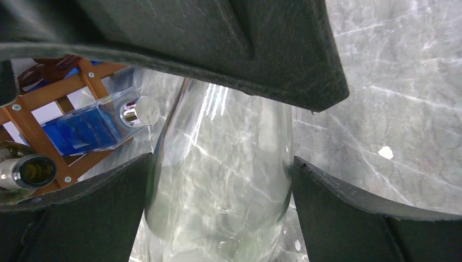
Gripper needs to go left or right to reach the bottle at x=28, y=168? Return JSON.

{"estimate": "left"}

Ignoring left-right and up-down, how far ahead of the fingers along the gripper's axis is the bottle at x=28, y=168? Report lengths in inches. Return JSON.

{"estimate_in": 0.6}

